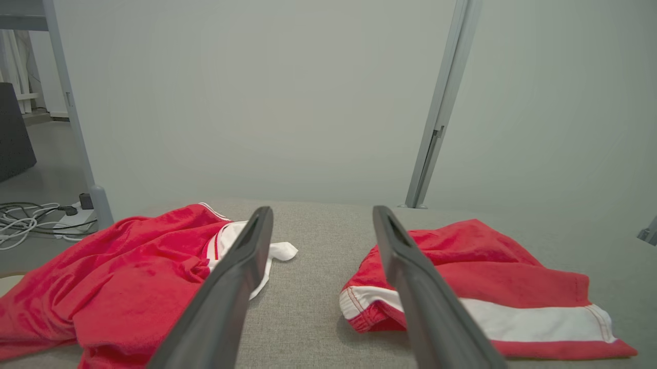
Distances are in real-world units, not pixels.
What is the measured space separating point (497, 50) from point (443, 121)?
224 mm

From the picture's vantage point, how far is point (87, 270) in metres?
0.224

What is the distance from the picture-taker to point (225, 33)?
0.582 meters

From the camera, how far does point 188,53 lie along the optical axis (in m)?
0.592

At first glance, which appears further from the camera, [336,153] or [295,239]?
[336,153]

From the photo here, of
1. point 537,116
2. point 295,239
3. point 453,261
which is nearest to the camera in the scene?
point 453,261

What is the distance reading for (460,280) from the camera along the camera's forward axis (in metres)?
0.249

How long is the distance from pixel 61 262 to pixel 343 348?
0.924ft

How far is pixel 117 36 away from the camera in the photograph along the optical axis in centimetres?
56.2

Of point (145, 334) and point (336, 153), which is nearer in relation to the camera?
point (145, 334)

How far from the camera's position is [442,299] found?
0.205ft

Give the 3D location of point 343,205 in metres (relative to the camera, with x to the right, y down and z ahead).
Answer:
(0.030, 0.019, 0.501)

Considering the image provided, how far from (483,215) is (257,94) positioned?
608mm

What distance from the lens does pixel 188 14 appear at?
0.558 meters

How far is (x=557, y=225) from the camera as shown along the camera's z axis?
523 mm

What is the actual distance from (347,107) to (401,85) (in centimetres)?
15.7

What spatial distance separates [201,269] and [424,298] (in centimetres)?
22.0

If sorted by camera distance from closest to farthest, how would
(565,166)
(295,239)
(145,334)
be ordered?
(145,334) < (295,239) < (565,166)

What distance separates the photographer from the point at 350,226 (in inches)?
16.04

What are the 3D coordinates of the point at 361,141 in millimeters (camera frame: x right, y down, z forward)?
(96, -159, 722)

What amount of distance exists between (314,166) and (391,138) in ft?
0.778

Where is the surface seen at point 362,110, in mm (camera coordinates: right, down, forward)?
(94, -235, 687)
